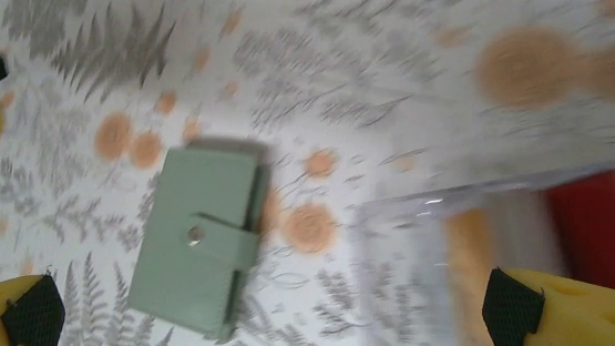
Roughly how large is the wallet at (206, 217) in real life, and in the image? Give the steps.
Physical size ~ 10.4 cm
Endpoints: (180, 325), (223, 151)
Size in pixels = sqrt((223 - 180)**2 + (325 - 151)**2) = 179 px
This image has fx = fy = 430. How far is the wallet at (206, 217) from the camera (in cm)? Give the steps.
Distance = focal length * physical size / size in pixels = 430 * 10.4 / 179 = 25.0 cm
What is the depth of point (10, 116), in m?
0.43
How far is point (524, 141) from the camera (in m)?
0.21
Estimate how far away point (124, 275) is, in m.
0.30
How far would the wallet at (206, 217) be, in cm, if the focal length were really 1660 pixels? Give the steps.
Distance = focal length * physical size / size in pixels = 1660 * 10.4 / 179 = 96.4 cm
